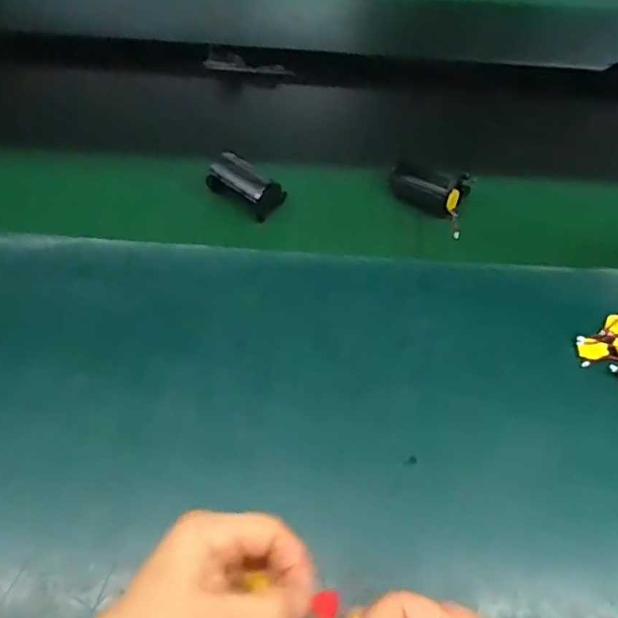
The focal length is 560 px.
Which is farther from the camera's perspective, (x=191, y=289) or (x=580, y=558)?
(x=191, y=289)

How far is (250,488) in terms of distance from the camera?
42.0 cm

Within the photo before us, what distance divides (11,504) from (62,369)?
0.110 metres

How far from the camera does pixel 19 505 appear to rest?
0.391m

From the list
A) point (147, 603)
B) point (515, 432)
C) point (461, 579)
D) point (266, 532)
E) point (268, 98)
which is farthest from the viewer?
point (268, 98)

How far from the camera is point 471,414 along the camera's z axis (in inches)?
17.98

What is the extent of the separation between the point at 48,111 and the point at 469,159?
1.971ft

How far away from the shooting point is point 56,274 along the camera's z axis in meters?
0.487

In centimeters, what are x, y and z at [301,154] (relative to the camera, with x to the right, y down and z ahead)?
(-1.1, -21.5, 80.3)

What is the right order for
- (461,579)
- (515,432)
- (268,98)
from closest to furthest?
(461,579)
(515,432)
(268,98)

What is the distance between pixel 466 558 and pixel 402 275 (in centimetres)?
24.5

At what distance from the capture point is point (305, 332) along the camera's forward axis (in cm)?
47.8

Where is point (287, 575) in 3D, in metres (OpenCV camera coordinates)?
(-0.011, 0.138, 0.285)

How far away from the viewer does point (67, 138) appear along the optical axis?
0.841m

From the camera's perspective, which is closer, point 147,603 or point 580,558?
point 147,603

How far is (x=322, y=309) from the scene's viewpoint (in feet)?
1.604

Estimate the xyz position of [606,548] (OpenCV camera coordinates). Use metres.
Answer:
(0.215, 0.174, 0.409)

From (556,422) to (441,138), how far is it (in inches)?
18.91

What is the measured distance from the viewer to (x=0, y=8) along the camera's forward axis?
729mm

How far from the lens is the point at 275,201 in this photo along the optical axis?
57.2 centimetres

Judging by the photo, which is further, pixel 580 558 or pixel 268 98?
pixel 268 98

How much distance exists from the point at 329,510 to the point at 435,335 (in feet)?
0.584

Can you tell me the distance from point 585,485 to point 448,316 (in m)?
0.171
